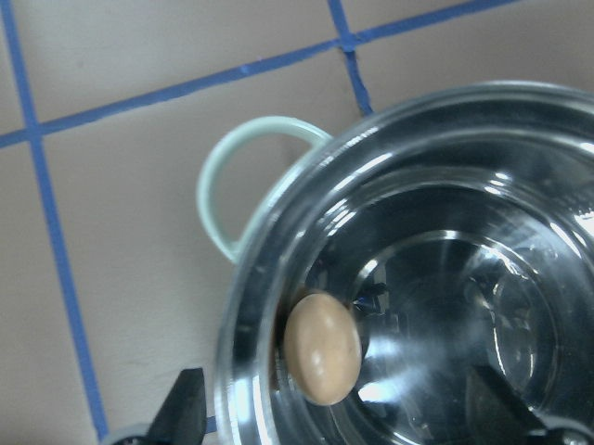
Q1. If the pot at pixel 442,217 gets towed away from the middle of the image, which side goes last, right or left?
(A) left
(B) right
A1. (A)

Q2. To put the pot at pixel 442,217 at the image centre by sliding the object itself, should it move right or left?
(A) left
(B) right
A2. (A)

